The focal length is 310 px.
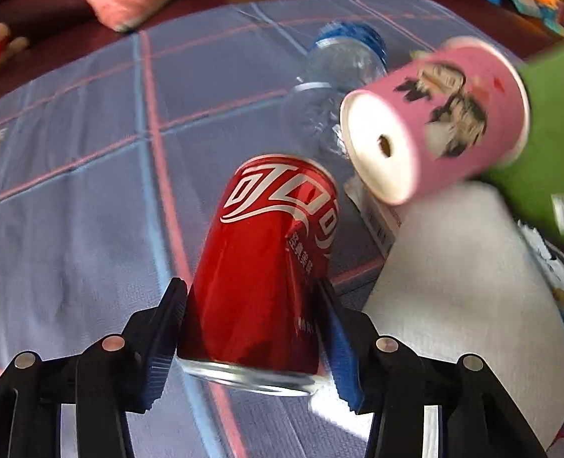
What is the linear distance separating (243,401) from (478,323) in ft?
0.378

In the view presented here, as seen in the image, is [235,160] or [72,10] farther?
[72,10]

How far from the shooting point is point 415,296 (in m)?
0.124

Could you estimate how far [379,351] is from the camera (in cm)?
7.4

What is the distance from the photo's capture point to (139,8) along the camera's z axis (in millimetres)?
514

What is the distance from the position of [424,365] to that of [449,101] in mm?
101

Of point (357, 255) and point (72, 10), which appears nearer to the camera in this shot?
point (357, 255)

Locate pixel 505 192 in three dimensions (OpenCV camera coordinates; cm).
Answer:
(12.4, -1.7, 13.5)

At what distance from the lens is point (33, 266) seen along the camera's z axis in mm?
164

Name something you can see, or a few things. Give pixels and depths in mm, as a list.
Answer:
- pink paper cup [431, 121]: 106 mm
- red cola can [266, 255]: 103 mm
- white paper towel [467, 305]: 117 mm
- blue checked tablecloth [57, 195]: 197 mm

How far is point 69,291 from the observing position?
0.516ft

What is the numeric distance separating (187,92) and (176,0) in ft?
1.844

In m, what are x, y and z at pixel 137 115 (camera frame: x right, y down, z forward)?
(-0.129, -0.103, 0.241)

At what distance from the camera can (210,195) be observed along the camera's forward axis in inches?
7.64

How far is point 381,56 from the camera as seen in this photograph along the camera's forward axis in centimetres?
19.6

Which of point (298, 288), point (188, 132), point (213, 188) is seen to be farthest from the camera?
point (188, 132)

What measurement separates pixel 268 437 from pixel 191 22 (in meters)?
0.455

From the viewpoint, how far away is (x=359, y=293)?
0.160 metres
